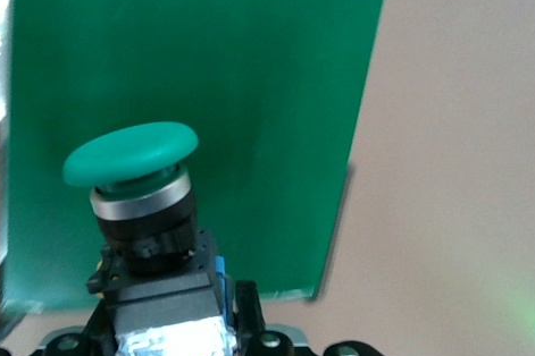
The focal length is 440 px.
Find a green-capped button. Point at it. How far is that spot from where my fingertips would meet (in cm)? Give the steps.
Where the fingertips would meet: pixel (182, 305), depth ≈ 16.4 cm
Green-capped button: pixel (140, 151), depth ≈ 11.7 cm
Ahead = object depth - fingertip depth = 11.7 - 16.4 = -4.7 cm
Right of the fingertips ≈ -0.8 cm
Down from the fingertips ≈ -5.9 cm
Total distance = √(ahead² + right² + down²) = √((-4.7)² + (-0.8)² + (-5.9)²) = 7.6 cm
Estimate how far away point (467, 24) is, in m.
0.291
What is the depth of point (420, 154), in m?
0.310
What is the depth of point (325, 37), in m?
0.184
